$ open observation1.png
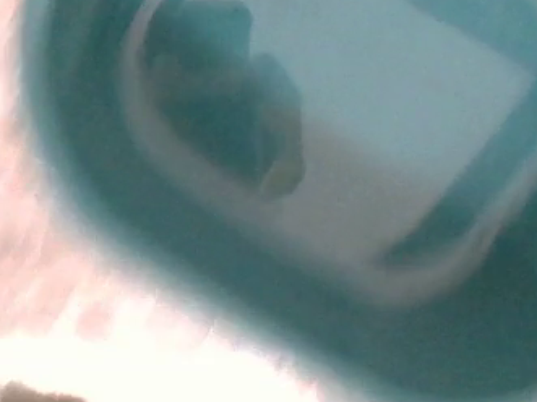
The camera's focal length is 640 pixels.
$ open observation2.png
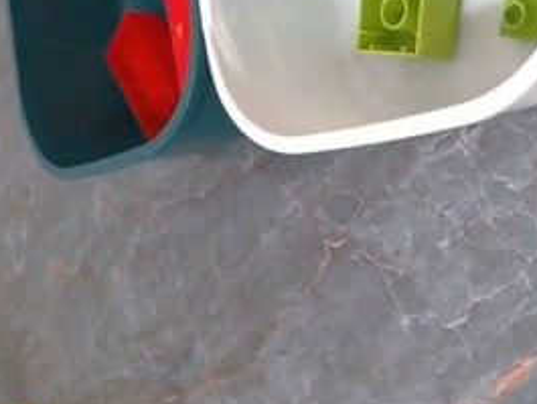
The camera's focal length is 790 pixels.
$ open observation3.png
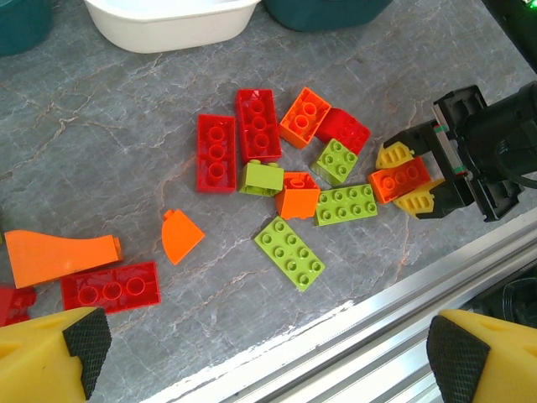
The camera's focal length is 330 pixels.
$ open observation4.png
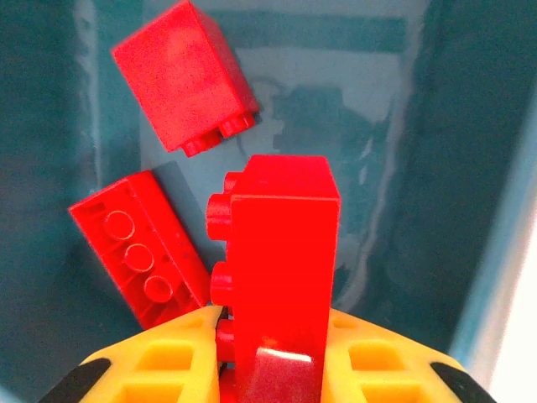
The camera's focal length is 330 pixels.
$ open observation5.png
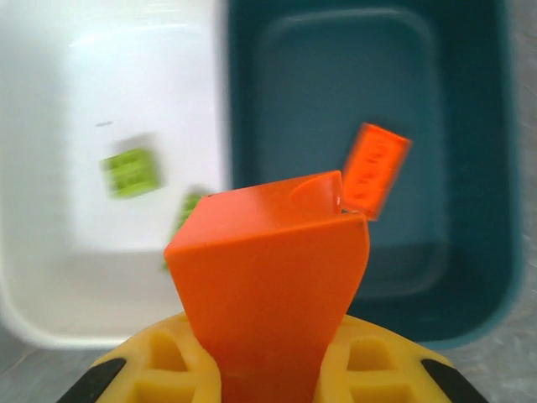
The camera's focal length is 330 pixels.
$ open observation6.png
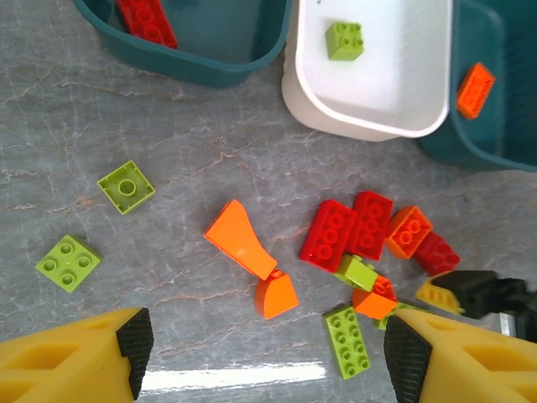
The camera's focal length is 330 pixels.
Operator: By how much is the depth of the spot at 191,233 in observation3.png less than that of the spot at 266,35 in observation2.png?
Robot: 4.5 centimeters.
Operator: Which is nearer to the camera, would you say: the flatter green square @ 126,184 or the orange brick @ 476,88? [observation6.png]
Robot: The flatter green square.
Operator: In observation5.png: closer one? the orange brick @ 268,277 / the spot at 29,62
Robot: The orange brick @ 268,277.
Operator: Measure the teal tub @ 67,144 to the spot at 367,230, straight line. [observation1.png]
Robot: 10.8 centimeters.
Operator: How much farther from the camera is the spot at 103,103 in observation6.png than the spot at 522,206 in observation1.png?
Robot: 7.2 centimeters.
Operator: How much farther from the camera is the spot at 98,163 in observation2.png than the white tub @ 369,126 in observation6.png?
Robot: 9.7 centimeters.
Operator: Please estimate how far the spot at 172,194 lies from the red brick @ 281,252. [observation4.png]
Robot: 10.7 centimeters.
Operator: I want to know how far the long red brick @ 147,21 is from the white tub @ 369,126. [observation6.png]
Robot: 20.7 centimeters.
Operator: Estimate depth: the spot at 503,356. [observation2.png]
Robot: 28.2 centimeters.
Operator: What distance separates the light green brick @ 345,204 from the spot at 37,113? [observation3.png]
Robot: 27.4 centimeters.
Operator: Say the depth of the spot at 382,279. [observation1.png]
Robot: 21.3 centimeters.
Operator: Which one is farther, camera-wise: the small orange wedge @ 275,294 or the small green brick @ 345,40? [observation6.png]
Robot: The small green brick.
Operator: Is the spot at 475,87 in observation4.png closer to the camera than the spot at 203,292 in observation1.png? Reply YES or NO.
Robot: YES.
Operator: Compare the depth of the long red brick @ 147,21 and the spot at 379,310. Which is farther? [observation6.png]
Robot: The spot at 379,310.
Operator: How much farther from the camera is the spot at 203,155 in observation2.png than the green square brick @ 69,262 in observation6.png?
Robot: 18.1 centimeters.
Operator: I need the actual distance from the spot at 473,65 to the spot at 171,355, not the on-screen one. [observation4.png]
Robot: 11.1 centimeters.
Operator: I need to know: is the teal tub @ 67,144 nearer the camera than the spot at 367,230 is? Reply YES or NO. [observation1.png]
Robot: YES.
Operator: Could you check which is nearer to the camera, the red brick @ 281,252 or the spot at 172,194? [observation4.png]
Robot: The red brick @ 281,252.
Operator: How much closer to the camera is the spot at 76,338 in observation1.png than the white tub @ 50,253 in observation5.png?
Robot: 3.6 centimeters.
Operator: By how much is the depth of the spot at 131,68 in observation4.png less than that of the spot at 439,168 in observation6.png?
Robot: 27.9 centimeters.
